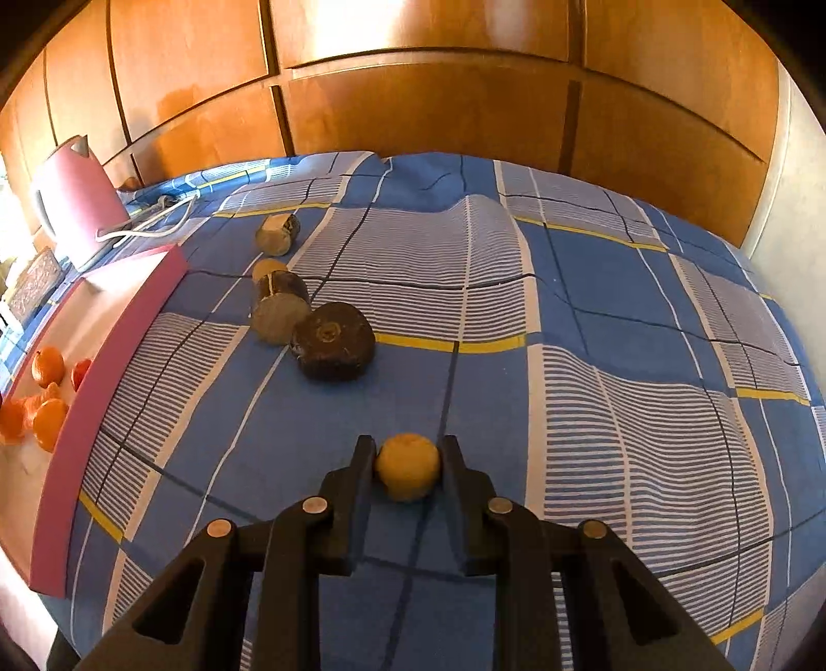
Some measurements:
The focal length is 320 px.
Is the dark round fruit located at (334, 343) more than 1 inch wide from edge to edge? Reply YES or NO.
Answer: YES
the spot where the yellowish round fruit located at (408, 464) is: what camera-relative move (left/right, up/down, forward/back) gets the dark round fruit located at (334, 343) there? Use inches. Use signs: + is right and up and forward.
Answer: 1.3, -1.7, -1.5
